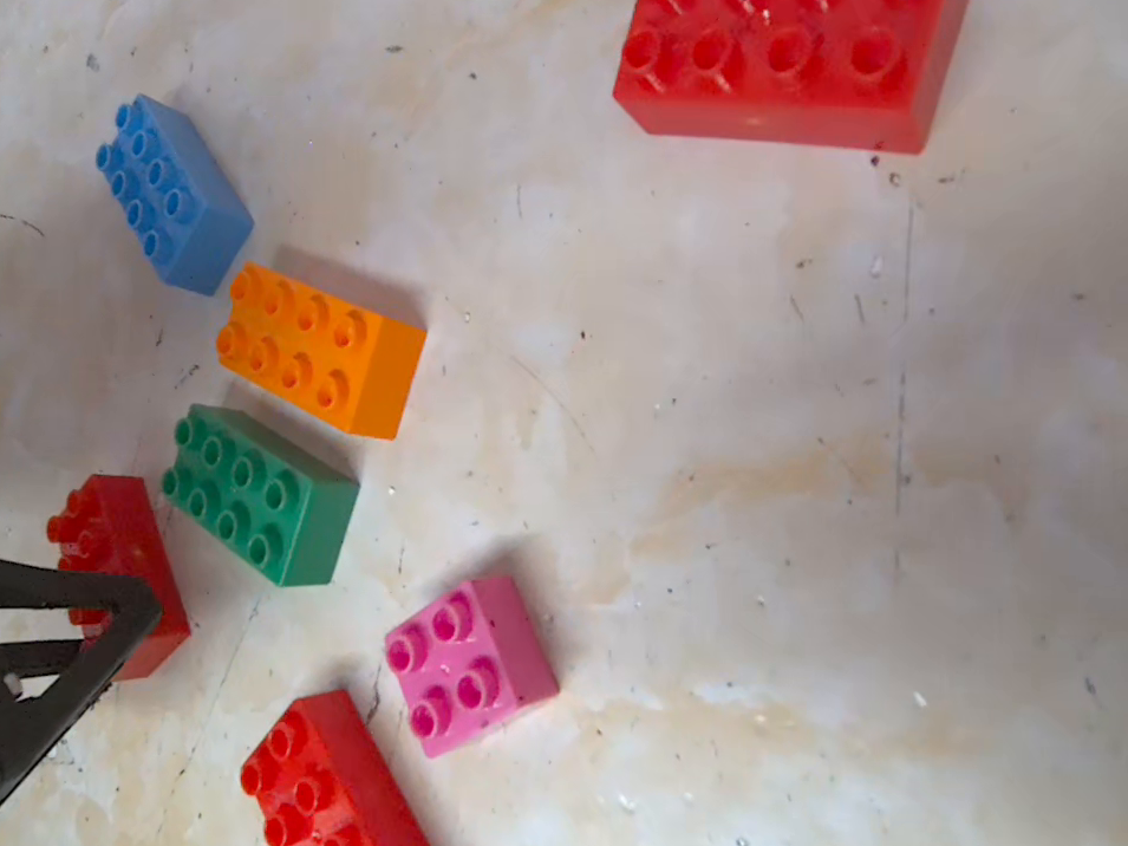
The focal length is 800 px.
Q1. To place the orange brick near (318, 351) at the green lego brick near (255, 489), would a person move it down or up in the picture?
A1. down

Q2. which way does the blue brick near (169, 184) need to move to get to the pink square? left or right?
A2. right

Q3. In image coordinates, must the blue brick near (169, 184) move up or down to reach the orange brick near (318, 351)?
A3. down

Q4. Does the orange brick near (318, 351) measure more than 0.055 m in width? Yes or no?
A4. No.

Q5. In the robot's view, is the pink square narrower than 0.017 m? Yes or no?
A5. No.

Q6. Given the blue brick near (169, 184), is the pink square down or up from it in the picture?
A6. down

